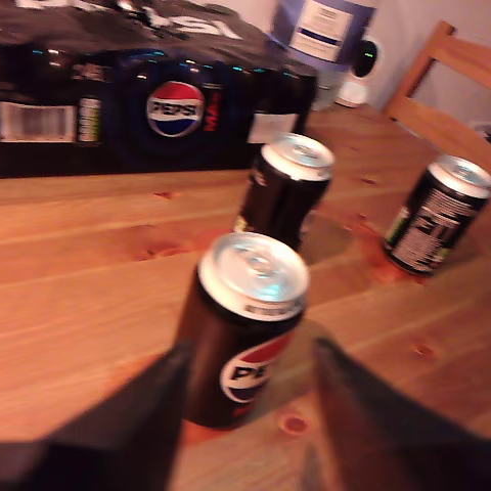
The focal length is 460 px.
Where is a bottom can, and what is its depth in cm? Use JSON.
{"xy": [243, 309], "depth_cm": 22.9}
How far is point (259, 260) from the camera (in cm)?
25.3
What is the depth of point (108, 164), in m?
0.467
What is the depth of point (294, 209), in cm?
38.2
